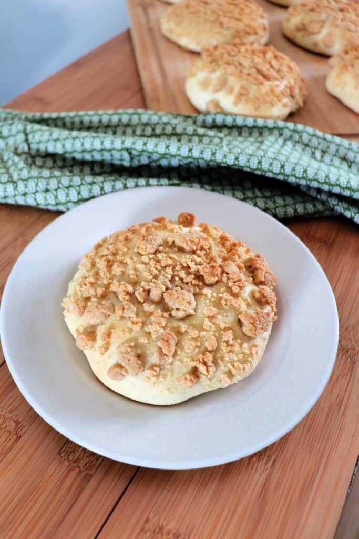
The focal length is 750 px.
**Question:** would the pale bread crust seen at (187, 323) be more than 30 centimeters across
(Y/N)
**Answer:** N.

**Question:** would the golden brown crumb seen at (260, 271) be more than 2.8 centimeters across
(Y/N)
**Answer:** N.

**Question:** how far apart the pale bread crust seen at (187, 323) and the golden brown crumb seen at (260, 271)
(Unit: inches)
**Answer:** 2.4 inches.

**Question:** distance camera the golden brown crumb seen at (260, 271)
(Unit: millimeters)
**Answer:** 433 millimeters.

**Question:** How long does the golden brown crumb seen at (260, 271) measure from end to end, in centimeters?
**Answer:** 2.1 centimeters.

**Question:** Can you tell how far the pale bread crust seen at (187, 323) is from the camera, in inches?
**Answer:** 15.8 inches.

